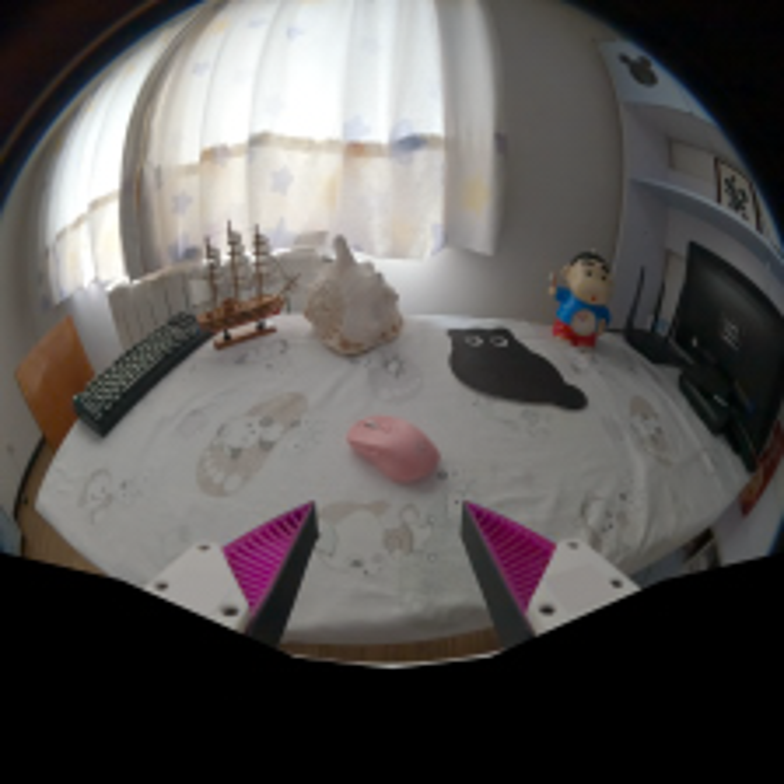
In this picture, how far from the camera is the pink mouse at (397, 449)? 31.9 cm
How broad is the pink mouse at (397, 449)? 6.1 cm
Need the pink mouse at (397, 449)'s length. 9.6 cm
